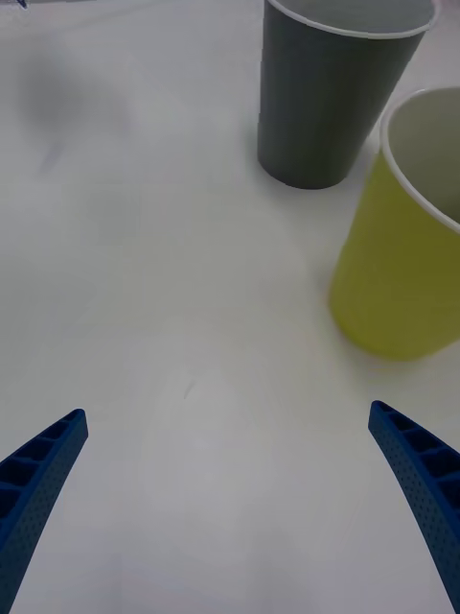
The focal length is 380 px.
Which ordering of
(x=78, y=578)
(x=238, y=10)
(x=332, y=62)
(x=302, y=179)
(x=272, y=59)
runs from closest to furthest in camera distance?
(x=78, y=578) < (x=332, y=62) < (x=272, y=59) < (x=302, y=179) < (x=238, y=10)

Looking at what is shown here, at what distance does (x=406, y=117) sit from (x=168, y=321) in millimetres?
319

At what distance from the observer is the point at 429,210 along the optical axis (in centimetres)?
25.9

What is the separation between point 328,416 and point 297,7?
0.533 meters

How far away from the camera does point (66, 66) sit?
0.682 metres

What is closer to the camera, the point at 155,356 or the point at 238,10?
the point at 155,356

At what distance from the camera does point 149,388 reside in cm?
39.9

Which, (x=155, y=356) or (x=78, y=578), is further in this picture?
(x=155, y=356)

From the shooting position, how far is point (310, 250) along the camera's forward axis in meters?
0.521

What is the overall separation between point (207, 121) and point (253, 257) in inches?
11.84

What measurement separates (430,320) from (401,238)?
0.098 m

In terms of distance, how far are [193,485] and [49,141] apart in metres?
0.539

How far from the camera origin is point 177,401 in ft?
1.298

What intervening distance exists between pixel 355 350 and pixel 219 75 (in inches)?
23.53

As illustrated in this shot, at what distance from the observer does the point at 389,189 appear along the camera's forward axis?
28.8cm

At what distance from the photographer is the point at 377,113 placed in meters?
0.494

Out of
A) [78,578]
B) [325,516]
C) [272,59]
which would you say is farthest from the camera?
[272,59]

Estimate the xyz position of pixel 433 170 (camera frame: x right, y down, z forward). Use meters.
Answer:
(0.227, -0.153, 0.407)

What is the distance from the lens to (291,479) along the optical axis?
371 mm

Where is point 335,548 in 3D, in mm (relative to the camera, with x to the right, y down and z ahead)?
(102, 221, 345)

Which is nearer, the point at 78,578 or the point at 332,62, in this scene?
the point at 78,578

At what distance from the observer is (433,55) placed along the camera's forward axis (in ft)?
2.682

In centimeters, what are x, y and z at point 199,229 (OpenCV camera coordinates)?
(-3.6, -11.0, 52.1)
